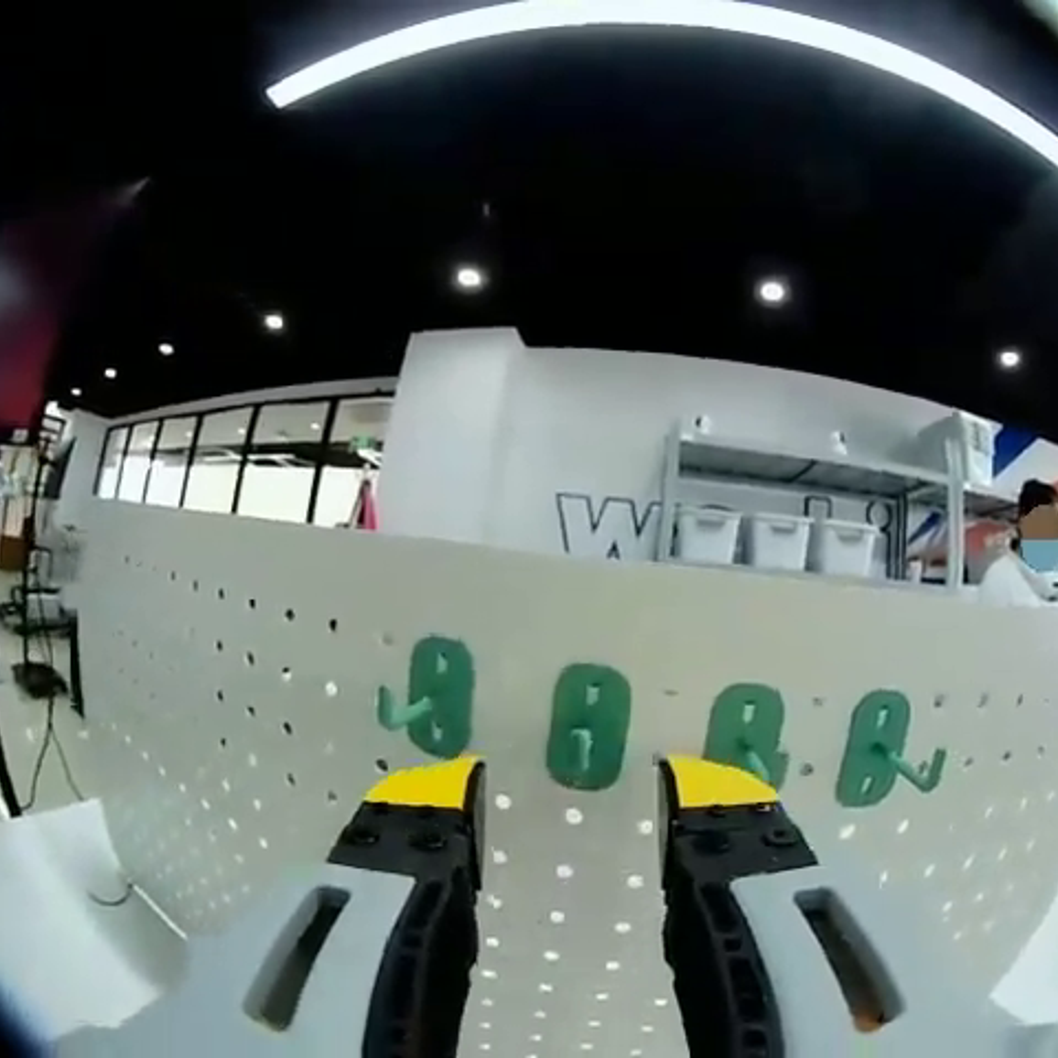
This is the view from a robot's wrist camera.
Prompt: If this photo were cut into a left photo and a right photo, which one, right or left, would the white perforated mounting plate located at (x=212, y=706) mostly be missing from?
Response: right

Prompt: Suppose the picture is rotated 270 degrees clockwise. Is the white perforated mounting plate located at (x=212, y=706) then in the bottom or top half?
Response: bottom

